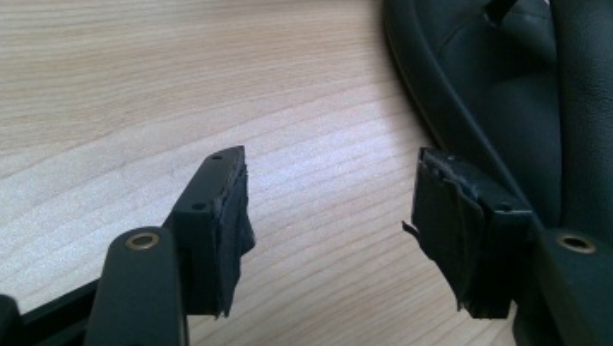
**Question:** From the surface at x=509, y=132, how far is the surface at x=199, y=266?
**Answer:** 16.0 centimeters

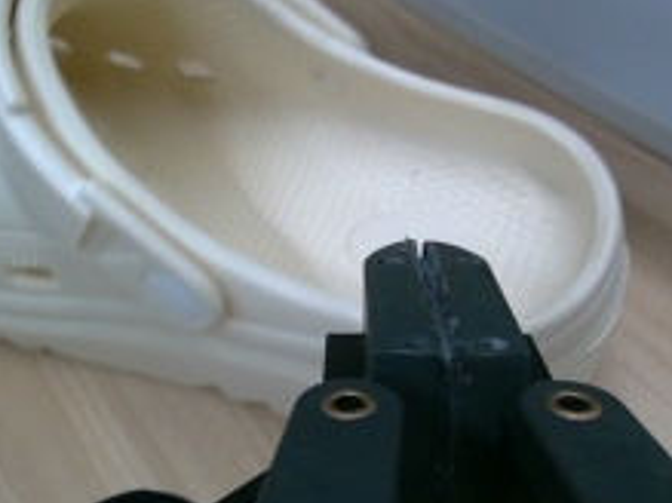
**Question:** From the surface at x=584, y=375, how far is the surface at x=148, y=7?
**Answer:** 15.7 centimeters

